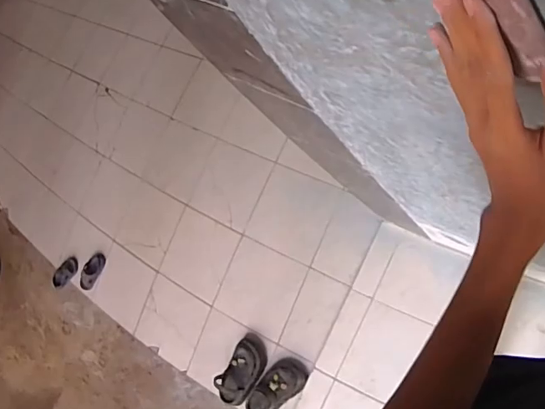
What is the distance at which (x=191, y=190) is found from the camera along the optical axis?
2147mm

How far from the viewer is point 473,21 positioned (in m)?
0.244

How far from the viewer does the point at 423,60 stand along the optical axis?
38.2 cm

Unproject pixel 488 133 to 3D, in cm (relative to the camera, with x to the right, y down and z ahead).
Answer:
(12.4, -4.0, 27.7)

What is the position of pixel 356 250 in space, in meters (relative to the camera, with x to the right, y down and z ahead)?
(0.283, 0.159, 1.754)

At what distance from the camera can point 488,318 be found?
35.5 cm

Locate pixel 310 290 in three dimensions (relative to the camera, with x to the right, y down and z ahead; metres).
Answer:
(0.122, 0.299, 1.791)

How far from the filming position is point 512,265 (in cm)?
33.1

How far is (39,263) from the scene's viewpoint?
261.9 centimetres

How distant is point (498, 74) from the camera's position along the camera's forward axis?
0.833 feet

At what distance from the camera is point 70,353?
7.885 feet

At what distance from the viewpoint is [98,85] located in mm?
2636
